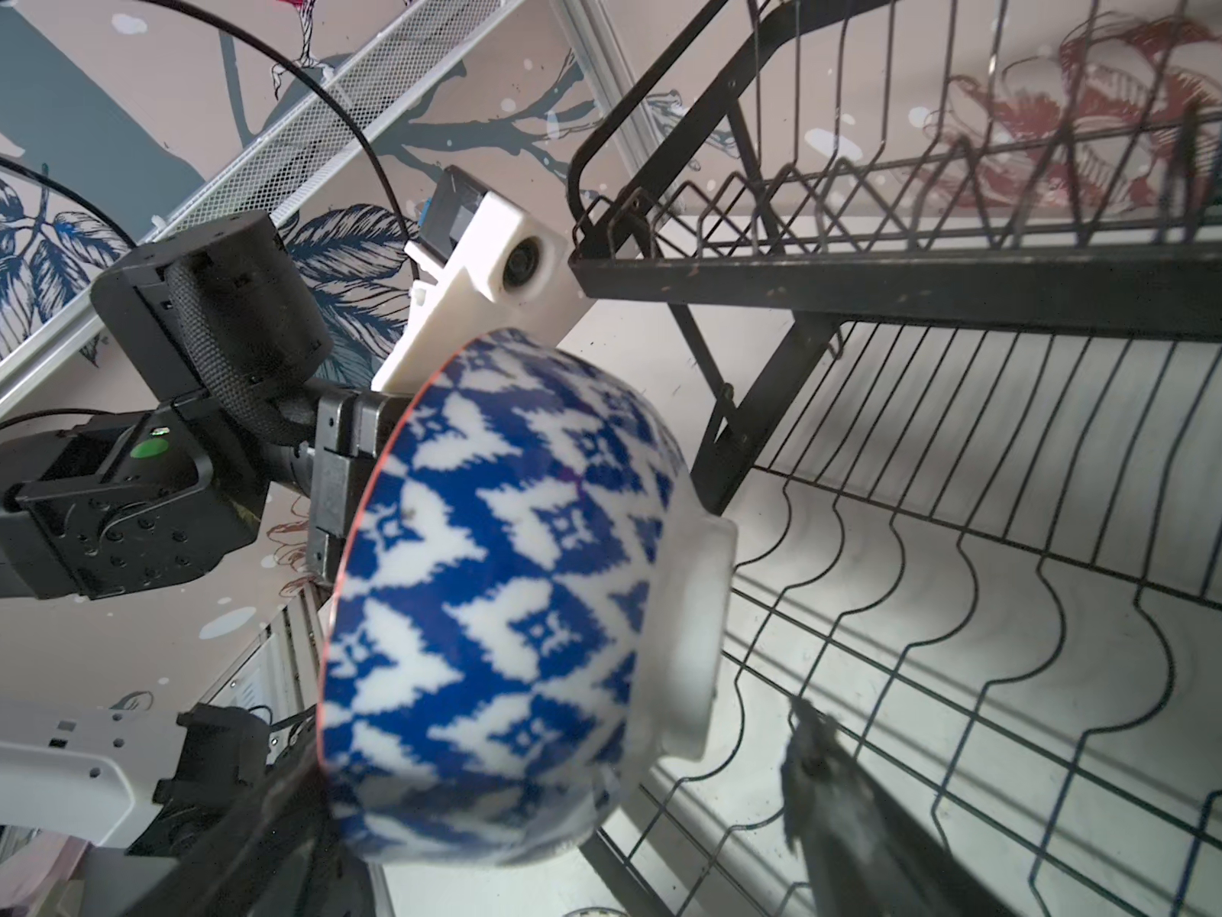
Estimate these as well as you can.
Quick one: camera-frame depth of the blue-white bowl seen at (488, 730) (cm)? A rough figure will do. Its depth is about 8 centimeters.
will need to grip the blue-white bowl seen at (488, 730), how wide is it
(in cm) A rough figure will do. I'd put it at 7 centimeters.
